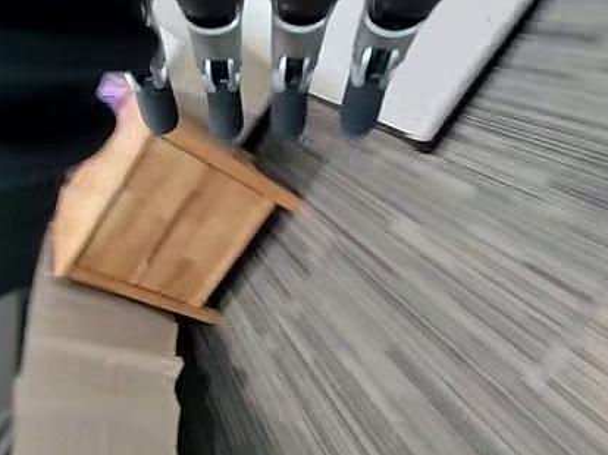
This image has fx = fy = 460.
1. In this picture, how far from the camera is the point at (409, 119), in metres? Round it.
about 0.88 m
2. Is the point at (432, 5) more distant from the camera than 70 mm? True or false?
true
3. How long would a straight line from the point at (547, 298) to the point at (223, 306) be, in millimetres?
about 626 mm
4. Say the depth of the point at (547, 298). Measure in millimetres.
about 631 mm
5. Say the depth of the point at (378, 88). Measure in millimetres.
about 145 mm
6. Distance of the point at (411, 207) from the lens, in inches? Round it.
about 32 in
